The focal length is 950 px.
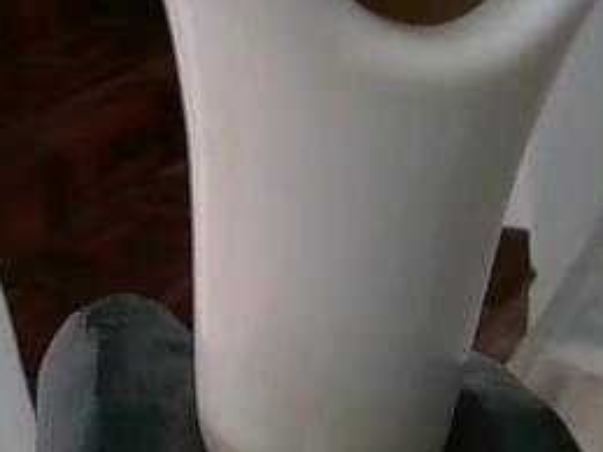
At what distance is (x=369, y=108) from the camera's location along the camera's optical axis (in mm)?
58

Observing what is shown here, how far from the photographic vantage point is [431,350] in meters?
0.067

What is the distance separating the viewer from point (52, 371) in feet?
0.281

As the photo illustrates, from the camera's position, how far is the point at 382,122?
0.058 meters

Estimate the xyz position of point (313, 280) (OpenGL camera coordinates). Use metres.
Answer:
(0.001, -0.004, -0.062)

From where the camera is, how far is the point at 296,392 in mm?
67

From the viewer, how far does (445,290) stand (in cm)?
6.5

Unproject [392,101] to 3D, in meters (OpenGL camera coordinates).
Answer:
(0.005, 0.007, -0.058)

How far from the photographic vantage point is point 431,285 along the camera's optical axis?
0.064 m

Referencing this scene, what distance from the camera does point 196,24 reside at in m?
0.059

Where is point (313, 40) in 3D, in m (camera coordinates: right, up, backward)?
(0.001, 0.011, -0.057)

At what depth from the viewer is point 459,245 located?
0.064 meters
